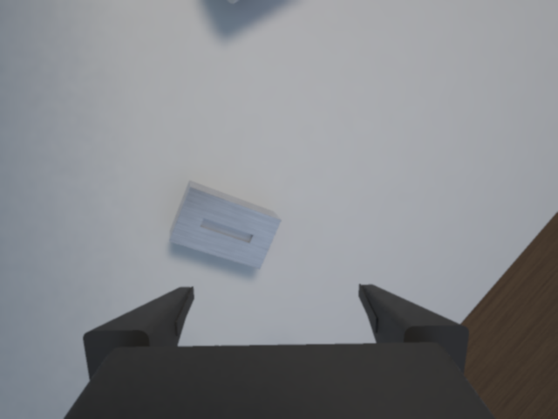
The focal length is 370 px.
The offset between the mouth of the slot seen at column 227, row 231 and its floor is 0.005 metres.
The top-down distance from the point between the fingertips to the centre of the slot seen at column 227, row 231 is 0.013 metres.
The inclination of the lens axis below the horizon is 69°.
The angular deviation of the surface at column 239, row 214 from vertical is 90°.
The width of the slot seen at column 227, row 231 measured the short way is 0.007 metres.
